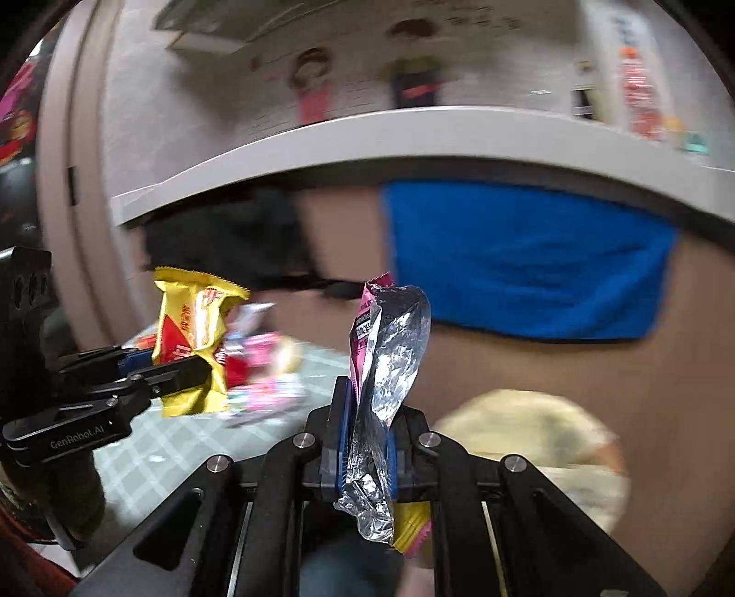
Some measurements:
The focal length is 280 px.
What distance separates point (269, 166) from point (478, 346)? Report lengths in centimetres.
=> 36.5cm
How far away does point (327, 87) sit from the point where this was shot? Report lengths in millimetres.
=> 760mm
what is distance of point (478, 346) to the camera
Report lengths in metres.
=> 0.342m
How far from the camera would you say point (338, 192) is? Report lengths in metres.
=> 0.332m
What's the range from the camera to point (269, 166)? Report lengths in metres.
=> 0.330m
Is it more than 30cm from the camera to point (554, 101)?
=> yes
